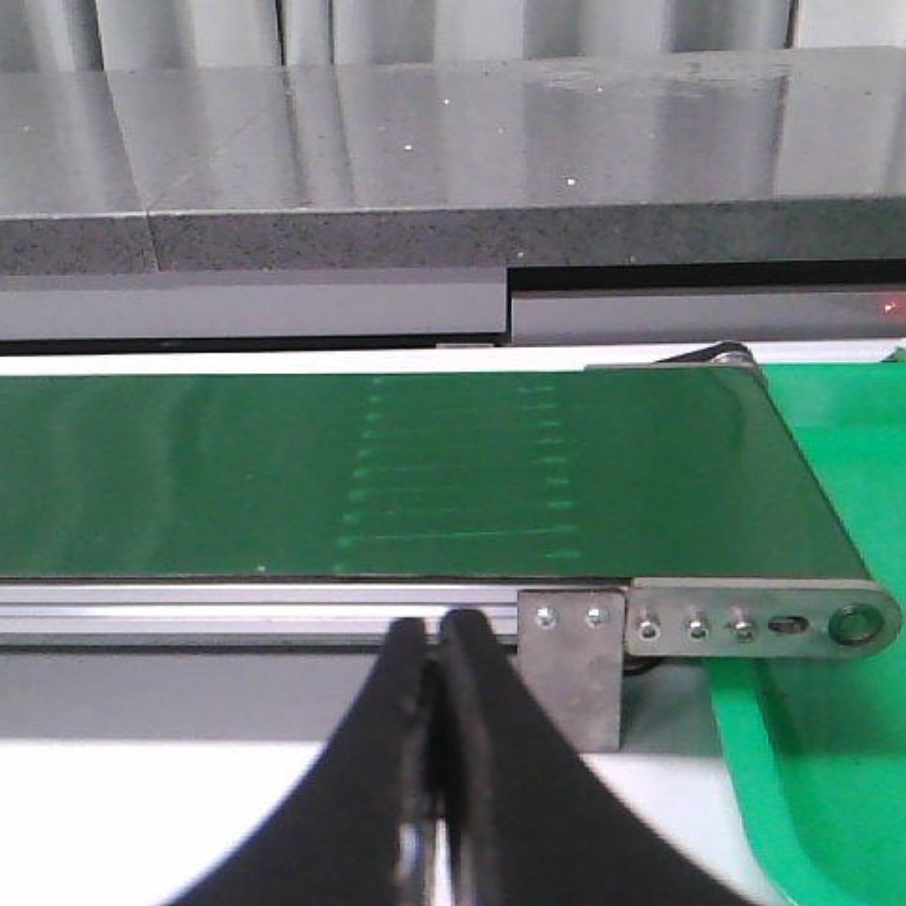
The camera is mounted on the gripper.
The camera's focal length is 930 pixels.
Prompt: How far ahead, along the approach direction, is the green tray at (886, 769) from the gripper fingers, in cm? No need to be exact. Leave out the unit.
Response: 15

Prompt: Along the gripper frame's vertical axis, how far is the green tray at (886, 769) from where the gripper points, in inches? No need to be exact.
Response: down 5

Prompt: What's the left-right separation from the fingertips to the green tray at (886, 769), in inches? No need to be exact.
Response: right 6

